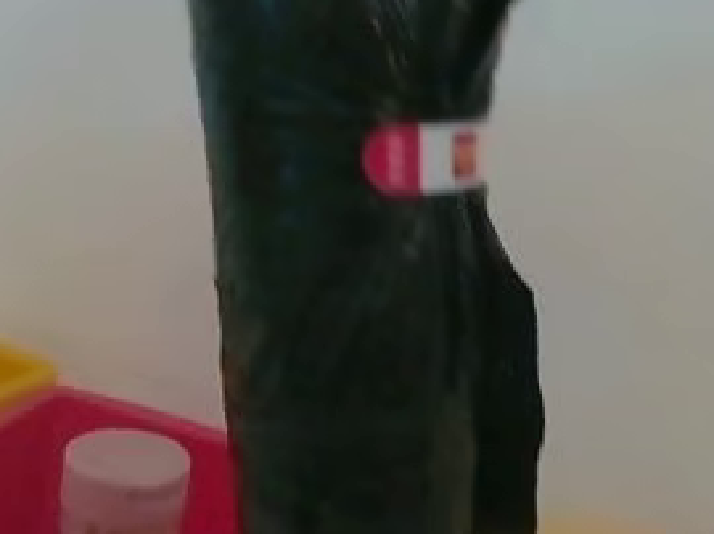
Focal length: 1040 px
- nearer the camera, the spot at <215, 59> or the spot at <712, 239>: the spot at <215, 59>
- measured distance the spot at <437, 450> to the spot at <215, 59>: 0.07 metres
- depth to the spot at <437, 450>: 0.17 metres
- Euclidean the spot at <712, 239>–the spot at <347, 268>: 0.34 metres
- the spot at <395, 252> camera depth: 0.16 metres
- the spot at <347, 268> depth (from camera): 0.16 metres
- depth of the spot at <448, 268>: 0.17 metres
